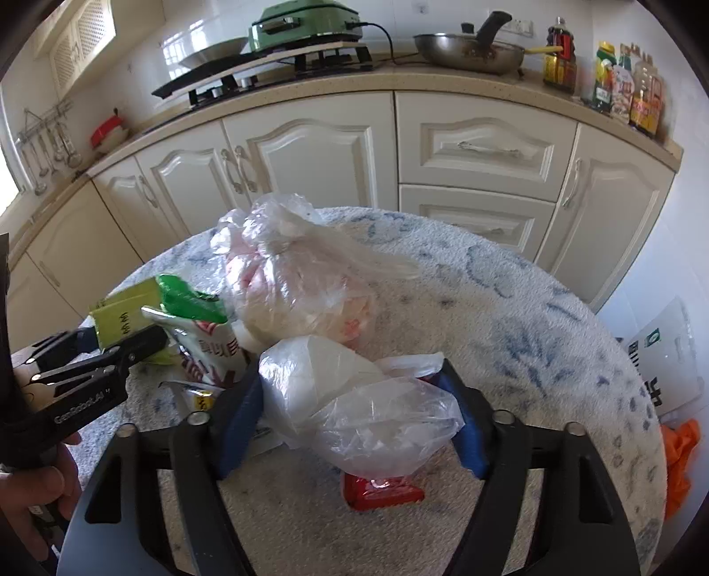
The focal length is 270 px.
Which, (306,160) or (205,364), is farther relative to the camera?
(306,160)

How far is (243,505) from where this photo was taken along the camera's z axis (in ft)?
0.318

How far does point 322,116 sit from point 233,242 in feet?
1.559

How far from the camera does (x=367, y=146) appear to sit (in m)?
0.519

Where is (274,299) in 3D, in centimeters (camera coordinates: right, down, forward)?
(-3.4, 0.4, 12.4)

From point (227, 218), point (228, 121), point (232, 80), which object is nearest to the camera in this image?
point (227, 218)

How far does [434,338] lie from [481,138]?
498 millimetres

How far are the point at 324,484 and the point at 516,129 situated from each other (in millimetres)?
615

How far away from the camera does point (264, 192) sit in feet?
2.174

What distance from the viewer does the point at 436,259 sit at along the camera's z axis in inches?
7.11

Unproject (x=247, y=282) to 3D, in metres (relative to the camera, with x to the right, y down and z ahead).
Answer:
(-0.050, -0.004, 0.131)

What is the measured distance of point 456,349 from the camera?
13.8 cm

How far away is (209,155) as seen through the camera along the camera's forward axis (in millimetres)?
588

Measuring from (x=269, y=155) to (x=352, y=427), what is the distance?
0.642m

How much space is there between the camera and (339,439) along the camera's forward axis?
7.8 centimetres

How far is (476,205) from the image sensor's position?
1.865 feet

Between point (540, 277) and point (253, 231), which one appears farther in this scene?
point (540, 277)

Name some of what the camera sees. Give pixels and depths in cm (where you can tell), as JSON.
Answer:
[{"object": "small red wrapper", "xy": [380, 492], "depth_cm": 8.6}, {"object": "crumpled translucent white plastic bag", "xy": [354, 398], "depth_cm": 8.2}, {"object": "orange plastic bag", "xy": [678, 461]}]
